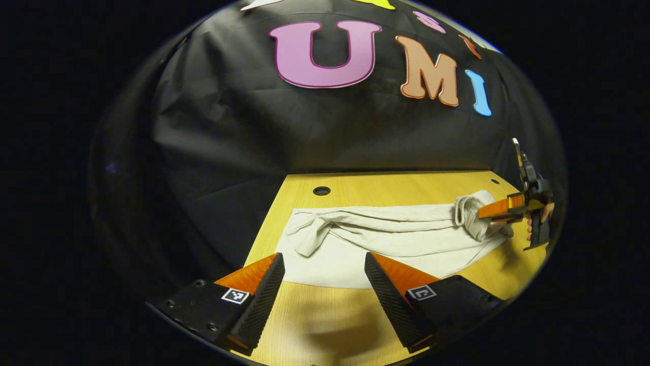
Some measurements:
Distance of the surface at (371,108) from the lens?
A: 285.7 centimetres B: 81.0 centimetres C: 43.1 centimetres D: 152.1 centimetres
C
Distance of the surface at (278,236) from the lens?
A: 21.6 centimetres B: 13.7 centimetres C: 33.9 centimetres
C
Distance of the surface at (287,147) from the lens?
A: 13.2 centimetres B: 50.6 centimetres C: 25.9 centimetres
B
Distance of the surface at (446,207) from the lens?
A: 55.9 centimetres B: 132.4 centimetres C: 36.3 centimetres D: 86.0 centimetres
C
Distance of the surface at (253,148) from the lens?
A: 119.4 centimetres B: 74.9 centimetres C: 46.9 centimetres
C
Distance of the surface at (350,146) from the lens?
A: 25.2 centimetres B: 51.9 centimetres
B
